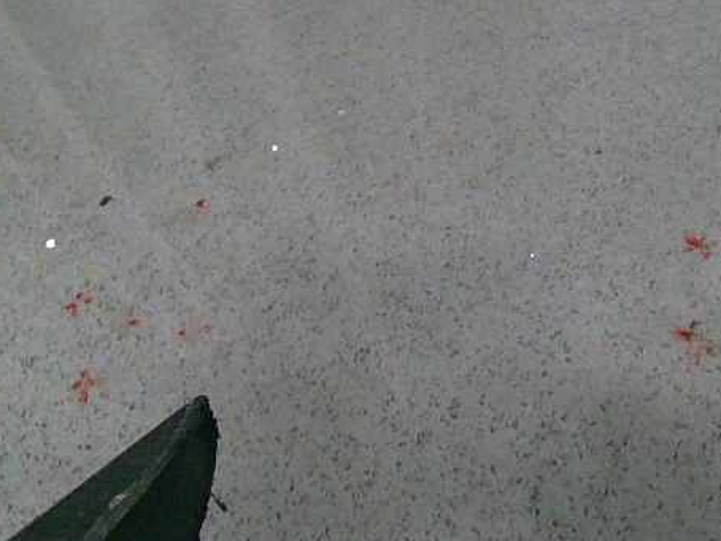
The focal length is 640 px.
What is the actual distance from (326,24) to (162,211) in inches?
7.27

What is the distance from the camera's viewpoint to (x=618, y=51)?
349 mm

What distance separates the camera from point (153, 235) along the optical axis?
0.346 meters

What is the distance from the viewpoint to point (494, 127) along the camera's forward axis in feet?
1.094

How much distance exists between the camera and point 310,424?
0.815 ft

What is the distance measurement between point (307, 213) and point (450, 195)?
2.88 inches

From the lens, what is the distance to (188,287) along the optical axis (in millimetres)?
314

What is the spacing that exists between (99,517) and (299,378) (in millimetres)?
192

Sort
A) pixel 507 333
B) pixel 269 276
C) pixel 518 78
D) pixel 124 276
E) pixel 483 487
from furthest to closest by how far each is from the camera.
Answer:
pixel 518 78, pixel 124 276, pixel 269 276, pixel 507 333, pixel 483 487

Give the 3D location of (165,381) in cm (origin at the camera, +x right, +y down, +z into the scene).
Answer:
(-8.4, 4.8, 28.1)

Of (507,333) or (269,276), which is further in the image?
(269,276)

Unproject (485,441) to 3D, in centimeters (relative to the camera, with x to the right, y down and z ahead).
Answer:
(4.5, 6.2, 22.4)

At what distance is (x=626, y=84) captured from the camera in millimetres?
328

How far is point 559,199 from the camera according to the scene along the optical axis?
28.9 centimetres

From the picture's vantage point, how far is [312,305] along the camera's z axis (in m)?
0.287

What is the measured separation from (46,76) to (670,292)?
0.467 meters

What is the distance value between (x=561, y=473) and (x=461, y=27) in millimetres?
297

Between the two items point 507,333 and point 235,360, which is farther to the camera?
point 235,360

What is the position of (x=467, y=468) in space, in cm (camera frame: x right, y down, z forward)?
(3.8, 7.0, 22.0)

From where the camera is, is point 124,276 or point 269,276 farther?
point 124,276

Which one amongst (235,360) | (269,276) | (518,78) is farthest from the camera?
(518,78)

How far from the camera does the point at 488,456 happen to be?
221mm

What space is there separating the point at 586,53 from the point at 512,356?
20.6 cm
